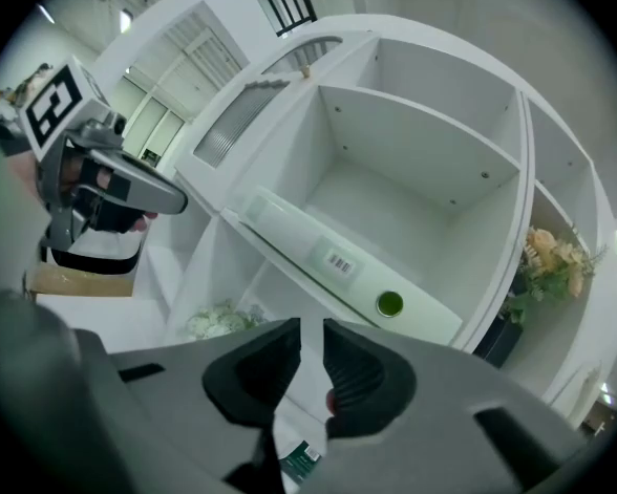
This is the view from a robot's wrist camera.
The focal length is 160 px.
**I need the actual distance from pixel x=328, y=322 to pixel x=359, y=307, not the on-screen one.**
around 71 mm

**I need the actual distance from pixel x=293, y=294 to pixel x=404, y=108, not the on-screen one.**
around 486 mm

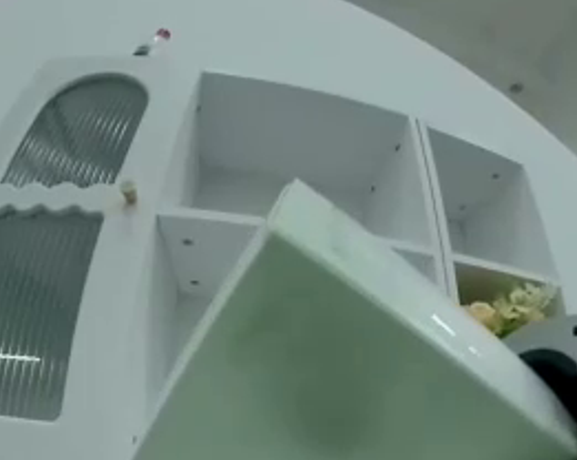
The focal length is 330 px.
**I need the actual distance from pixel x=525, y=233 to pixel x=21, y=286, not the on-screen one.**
around 855 mm

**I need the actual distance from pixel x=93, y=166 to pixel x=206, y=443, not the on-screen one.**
around 452 mm

